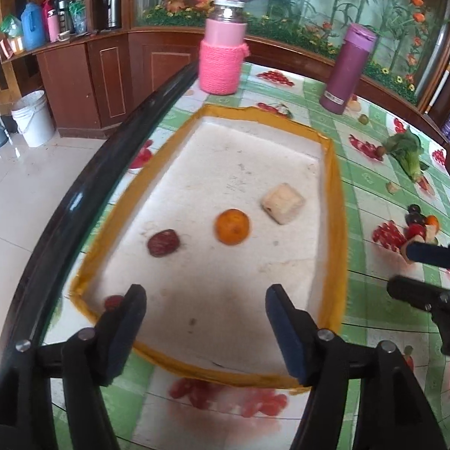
Operator: Moving sideways, through which edge could the purple canister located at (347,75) leave the frame after the shorter trip: left or right?
Robot: Right.
Operator: If the goal is to get the purple canister farther from the photo's vertical midline, should I tap its left or right side?
Robot: Left.
Operator: Is `depth(the orange located at (232,224)) - depth(the purple canister)` positive or negative?
Robot: Negative.
Operator: After exchanging the positions of the purple canister and the orange located at (232,224), would the camera see the orange located at (232,224) as the more distant of the two?
Robot: Yes.
